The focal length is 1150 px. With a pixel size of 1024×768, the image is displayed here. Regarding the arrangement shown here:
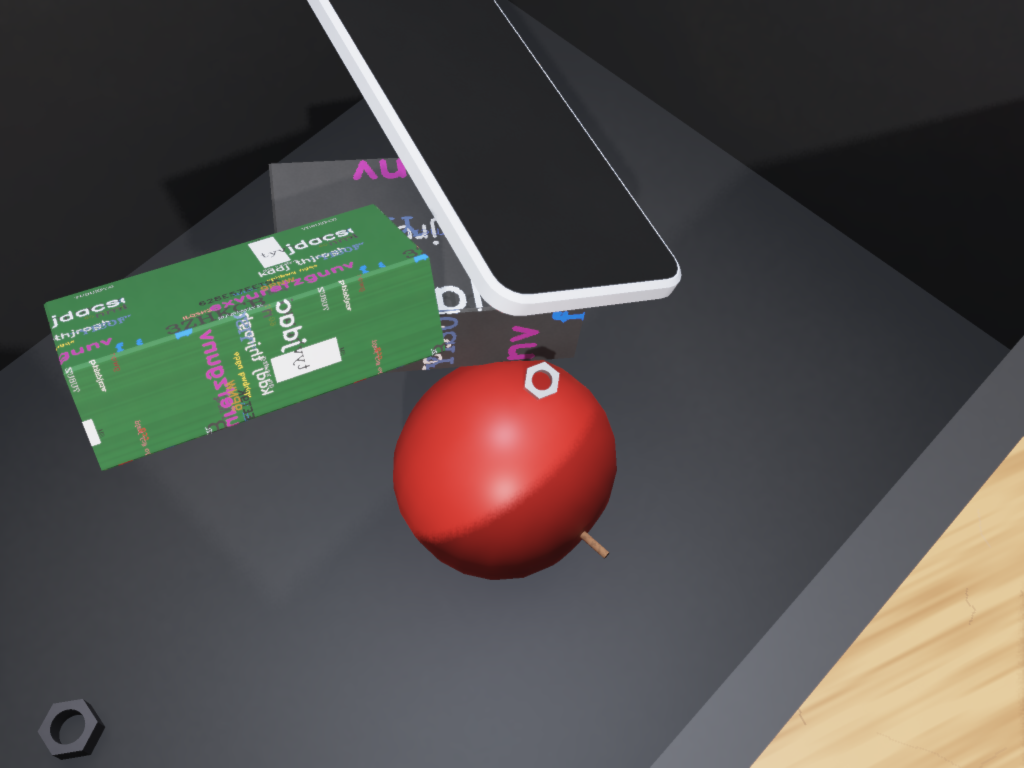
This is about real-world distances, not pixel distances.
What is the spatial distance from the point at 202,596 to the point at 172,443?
125 mm

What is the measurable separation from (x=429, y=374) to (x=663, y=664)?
0.136 metres

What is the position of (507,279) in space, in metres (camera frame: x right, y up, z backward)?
(-0.001, 0.029, -0.318)

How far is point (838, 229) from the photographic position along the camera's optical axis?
0.463 m

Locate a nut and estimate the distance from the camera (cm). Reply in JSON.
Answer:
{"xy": [57, 721], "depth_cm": 36.6}

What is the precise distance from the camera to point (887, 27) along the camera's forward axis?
377 mm

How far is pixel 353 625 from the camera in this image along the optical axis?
1.267ft

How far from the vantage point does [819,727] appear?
376 millimetres

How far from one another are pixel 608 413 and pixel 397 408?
7.8 centimetres

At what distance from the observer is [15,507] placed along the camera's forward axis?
1.332 feet

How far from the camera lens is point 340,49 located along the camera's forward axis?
1.196 ft

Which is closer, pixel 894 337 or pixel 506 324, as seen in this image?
pixel 506 324

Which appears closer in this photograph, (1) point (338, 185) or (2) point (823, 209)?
(1) point (338, 185)

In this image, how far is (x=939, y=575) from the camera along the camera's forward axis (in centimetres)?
40.1

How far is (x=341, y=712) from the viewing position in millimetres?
373

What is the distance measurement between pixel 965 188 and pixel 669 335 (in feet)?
0.381

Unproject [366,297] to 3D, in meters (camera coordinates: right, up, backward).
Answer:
(-0.036, 0.022, -0.288)

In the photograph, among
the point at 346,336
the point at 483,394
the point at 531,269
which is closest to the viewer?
the point at 346,336
